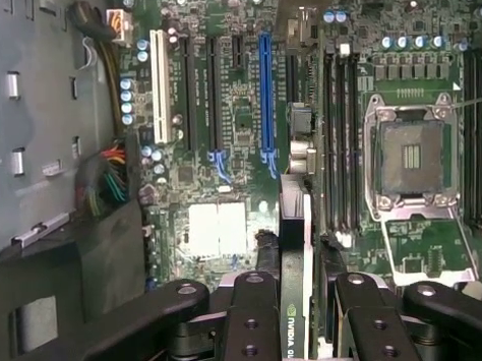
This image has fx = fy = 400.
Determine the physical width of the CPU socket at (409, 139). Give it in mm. 76
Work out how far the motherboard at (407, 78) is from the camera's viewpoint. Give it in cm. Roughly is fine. 32
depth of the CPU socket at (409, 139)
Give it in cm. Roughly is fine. 32
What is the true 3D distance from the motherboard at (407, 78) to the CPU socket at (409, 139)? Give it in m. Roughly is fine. 0.05
